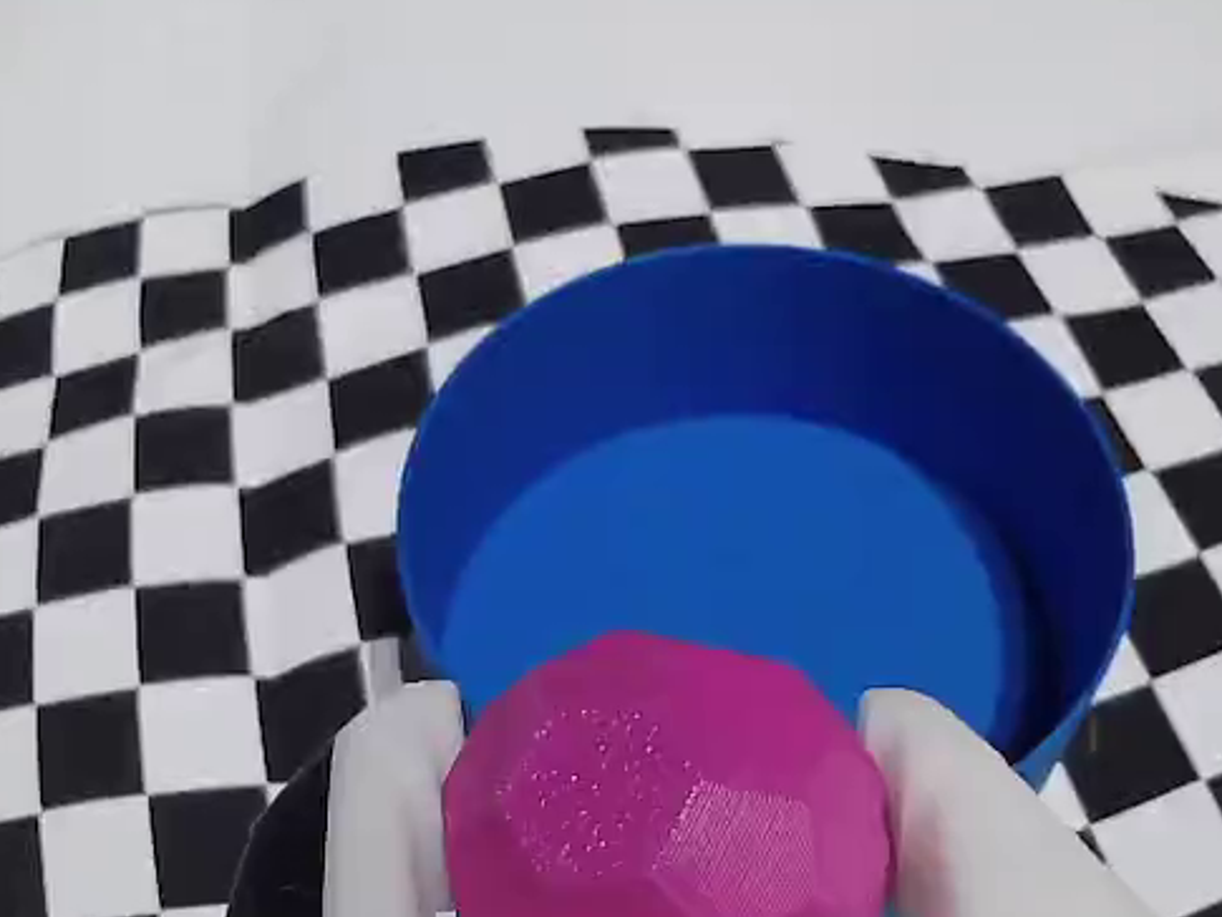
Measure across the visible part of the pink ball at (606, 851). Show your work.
True size ≈ 3.5 cm
Endpoints: (447, 851), (890, 851)
Size in pixels = 890 − 447 = 443 px
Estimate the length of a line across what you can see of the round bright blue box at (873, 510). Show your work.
True size ≈ 9.9 cm
Endpoints: (409, 458), (1131, 539)
Size in pixels = √((1131 − 409)² + (539 − 458)²) = 727 px
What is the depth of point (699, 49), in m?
0.32
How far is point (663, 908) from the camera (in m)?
0.10
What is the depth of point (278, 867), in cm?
9.2
